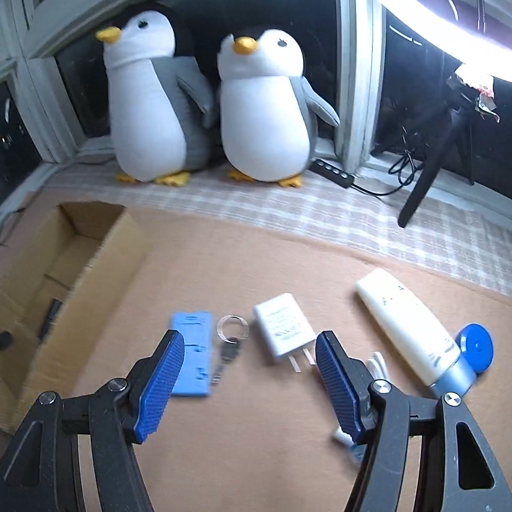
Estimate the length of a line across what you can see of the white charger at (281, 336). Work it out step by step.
Actual span ≈ 3.8 cm
Opposite edges: (266, 344), (309, 323)
Span in the image = √((309 − 266)² + (344 − 323)²) = 48 px
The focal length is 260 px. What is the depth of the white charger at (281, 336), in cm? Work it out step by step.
Distance from the camera = focal length × actual span ÷ span in the image = 260 × 3.8 ÷ 48 = 20.6 cm
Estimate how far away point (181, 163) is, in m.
0.348
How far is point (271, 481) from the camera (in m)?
0.144
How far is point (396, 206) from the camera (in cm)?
29.8
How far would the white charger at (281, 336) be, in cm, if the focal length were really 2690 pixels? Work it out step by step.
Distance from the camera = focal length × actual span ÷ span in the image = 2690 × 3.8 ÷ 48 = 213.0 cm
